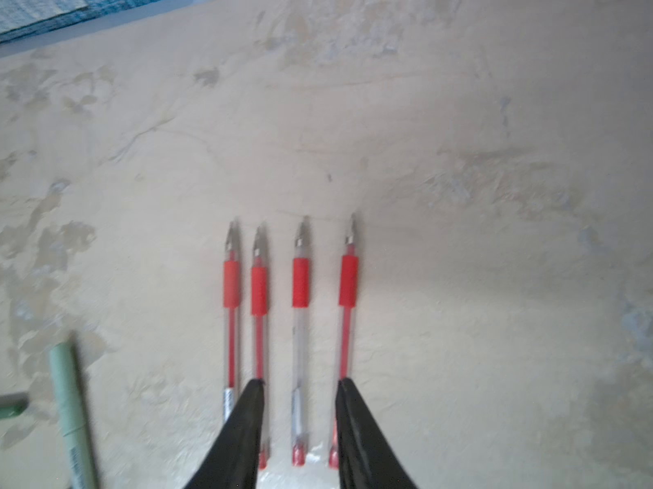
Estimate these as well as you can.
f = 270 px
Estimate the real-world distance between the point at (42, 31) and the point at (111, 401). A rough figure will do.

0.37 meters

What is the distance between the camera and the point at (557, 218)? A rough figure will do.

0.17 meters

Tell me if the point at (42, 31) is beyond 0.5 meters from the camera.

no

